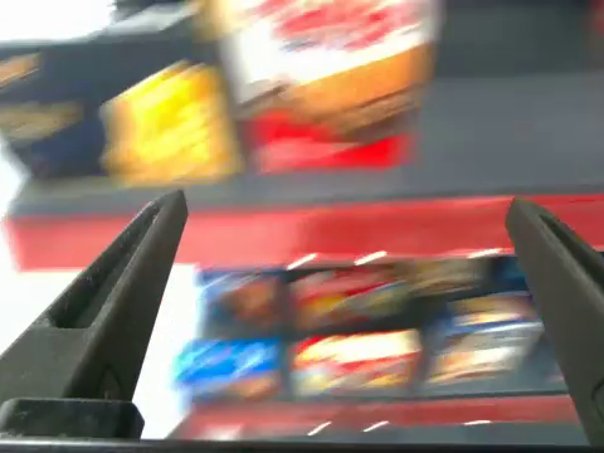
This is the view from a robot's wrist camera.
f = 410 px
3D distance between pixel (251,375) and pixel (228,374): 1 in
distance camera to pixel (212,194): 11 in
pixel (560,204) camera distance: 10 in
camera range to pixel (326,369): 20 in
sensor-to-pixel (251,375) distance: 20 in
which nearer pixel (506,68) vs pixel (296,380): pixel (506,68)
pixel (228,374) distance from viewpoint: 20 in
